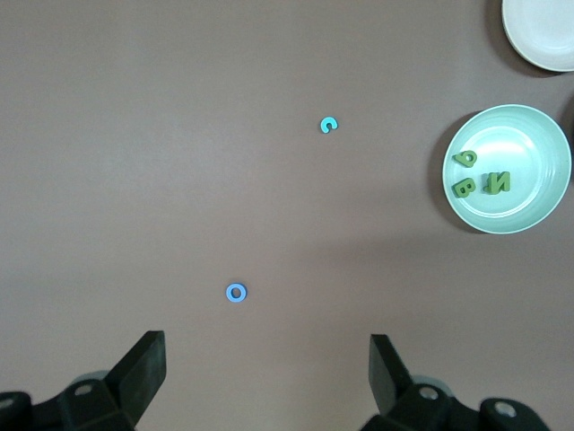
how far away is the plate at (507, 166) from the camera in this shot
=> Around 55.3cm.
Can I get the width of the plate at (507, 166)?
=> Around 19.7cm.
